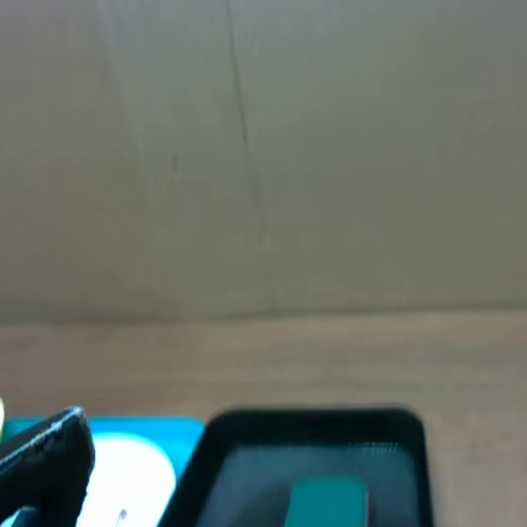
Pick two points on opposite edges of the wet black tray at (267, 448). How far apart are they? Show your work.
Actual span ~ 19.2 cm
Opposite edges: (188, 467), (426, 467)
Span in the image = 426 - 188 = 238 px
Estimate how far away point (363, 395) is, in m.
0.50
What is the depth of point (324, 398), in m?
0.50
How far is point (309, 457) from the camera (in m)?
0.42
